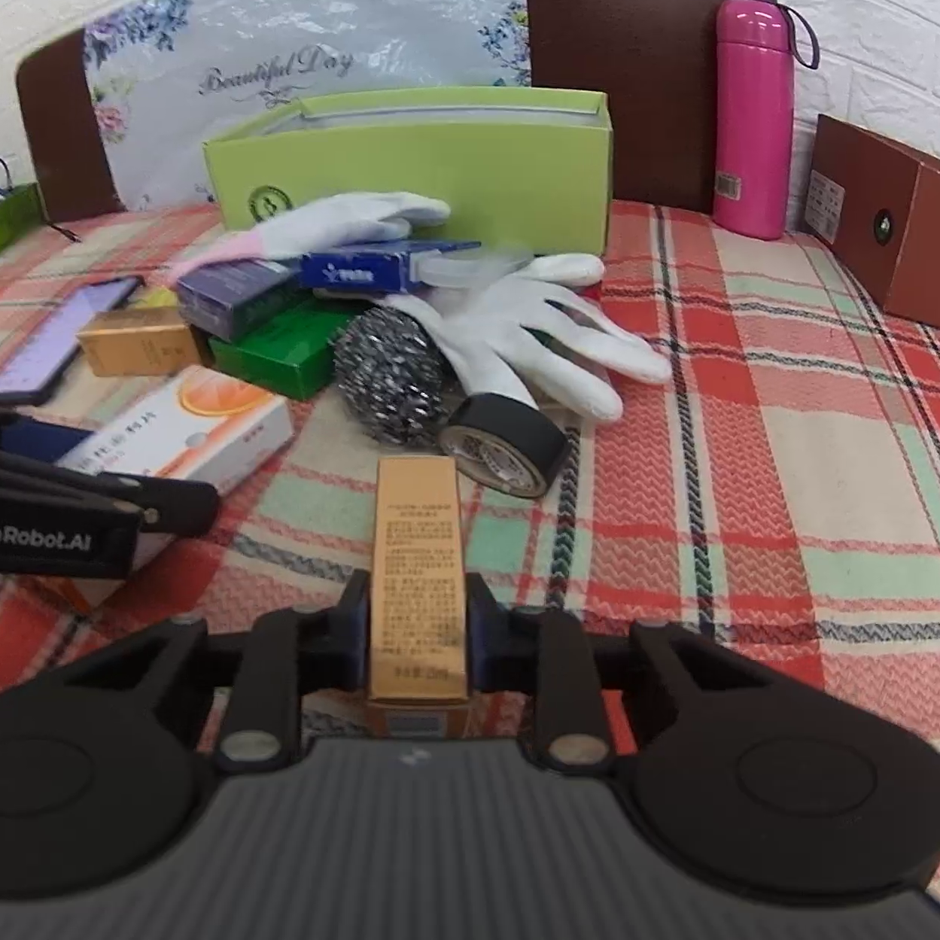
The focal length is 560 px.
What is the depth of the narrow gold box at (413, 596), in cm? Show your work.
Real span ~ 2.1 cm
Edge pixels: (371, 596), (465, 596)
Apparent span = 465 - 371 = 94 px
Distance from the camera = focal length * real span / apparent span = 560 * 2.1 / 94 = 12.5 cm
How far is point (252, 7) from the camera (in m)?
0.39
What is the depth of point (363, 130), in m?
0.31
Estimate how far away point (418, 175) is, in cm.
32.2
